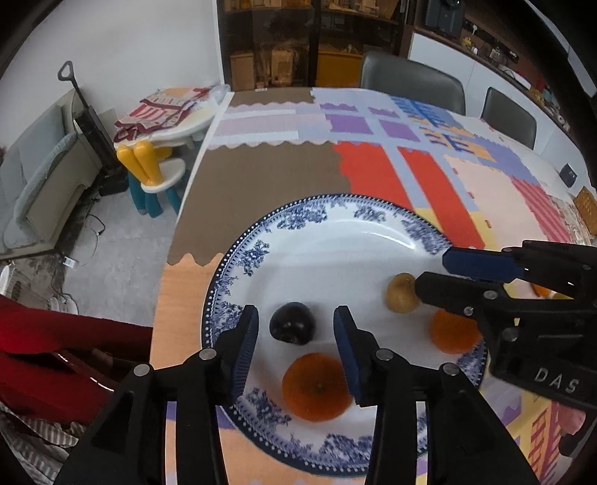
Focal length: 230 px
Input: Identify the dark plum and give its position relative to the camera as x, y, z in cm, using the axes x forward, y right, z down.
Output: (12.9, -0.2, 4.0)
